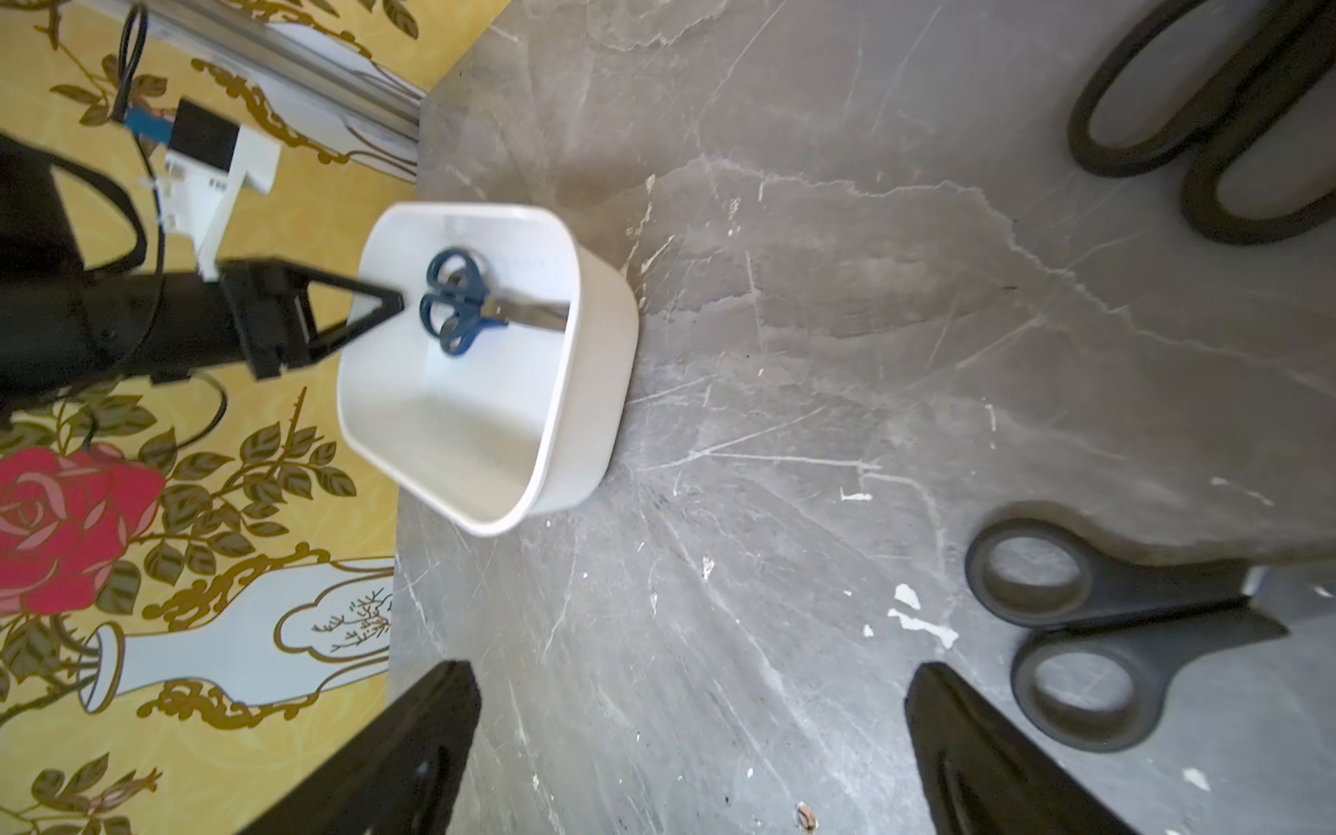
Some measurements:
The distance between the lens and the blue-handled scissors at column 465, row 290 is 13.6 inches.
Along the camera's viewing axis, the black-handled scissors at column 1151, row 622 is 5.3 inches out.
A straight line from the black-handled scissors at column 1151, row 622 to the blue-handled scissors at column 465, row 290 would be 15.3 inches long.
